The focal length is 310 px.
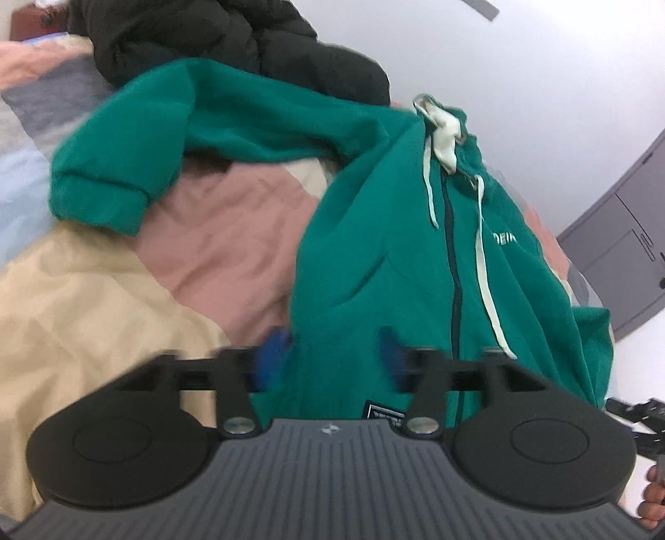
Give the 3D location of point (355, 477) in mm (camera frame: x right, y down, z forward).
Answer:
(4, 38, 47)

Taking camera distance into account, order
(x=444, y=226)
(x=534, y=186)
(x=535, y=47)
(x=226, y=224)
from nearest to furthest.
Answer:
(x=226, y=224)
(x=444, y=226)
(x=535, y=47)
(x=534, y=186)

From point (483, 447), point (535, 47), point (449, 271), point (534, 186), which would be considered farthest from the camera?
point (534, 186)

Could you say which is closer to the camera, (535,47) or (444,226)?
(444,226)

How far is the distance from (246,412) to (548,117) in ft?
6.478

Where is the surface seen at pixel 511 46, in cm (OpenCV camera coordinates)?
(93.7, -115.4, 112.9)

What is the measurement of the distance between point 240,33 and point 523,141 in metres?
1.704

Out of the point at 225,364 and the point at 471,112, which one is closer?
the point at 225,364

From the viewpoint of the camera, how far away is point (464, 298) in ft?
1.140

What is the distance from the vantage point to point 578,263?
1527 mm

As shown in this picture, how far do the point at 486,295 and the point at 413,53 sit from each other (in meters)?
1.505

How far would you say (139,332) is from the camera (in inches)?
7.01

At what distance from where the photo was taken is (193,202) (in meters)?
0.268

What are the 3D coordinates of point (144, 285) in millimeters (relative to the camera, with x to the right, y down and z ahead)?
(-146, 16, 209)

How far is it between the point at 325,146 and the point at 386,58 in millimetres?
1404

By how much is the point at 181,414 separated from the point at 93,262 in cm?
19.4

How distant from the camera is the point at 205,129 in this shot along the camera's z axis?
290 mm

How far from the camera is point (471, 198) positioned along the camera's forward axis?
1.760ft

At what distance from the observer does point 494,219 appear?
544 millimetres

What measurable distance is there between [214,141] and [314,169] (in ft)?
0.404

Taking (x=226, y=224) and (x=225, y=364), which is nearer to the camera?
(x=225, y=364)

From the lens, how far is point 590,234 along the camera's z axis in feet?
4.949

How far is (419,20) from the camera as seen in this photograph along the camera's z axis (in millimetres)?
1181
